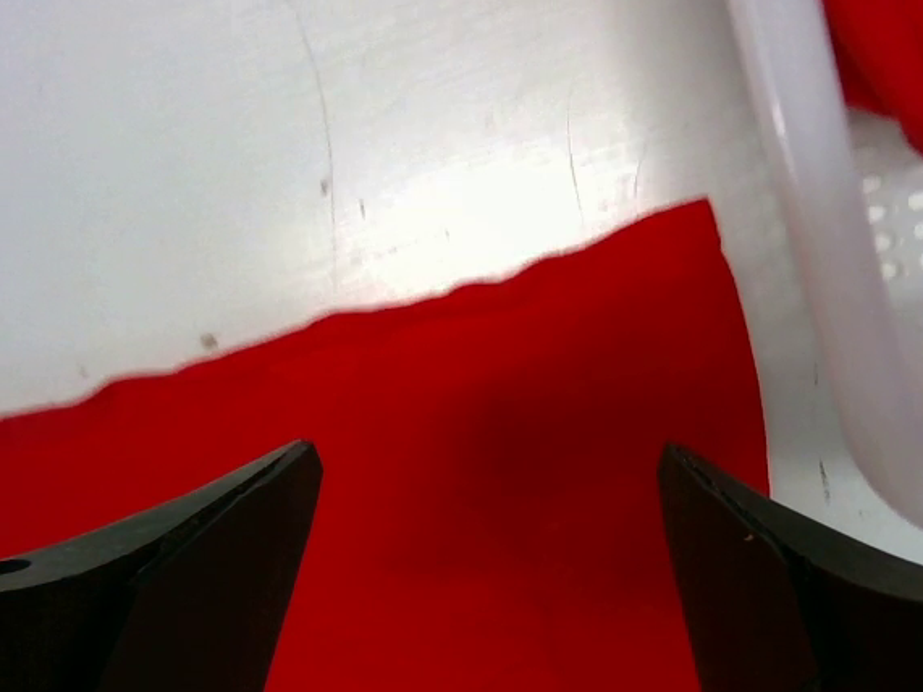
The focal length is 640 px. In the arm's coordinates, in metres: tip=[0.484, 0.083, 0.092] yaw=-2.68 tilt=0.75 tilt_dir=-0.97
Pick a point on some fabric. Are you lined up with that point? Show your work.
Fabric: at (484, 618)
Spot straight below the gripper: (526, 404)
Error right in the image ≈ -0.016 m
Error up in the image ≈ -0.084 m
Image right, in the arm's axes = (cos(yaw), sin(yaw)) = (cos(-2.68), sin(-2.68)) = (-0.895, -0.445)
Image up, in the arm's axes = (-sin(yaw), cos(yaw)) = (0.445, -0.895)
Move = error right * image right + error up * image up = -0.016 * (-0.895, -0.445) + (-0.084) * (0.445, -0.895) = (-0.023, 0.082) m
Goal = tip + move = (0.484, 0.083) + (-0.023, 0.082) = (0.461, 0.165) m
Length of the move = sqrt((-0.023)^2 + 0.082^2) = 0.085 m
Lined up (within 0.02 m)? 0.085 >= 0.02, so no
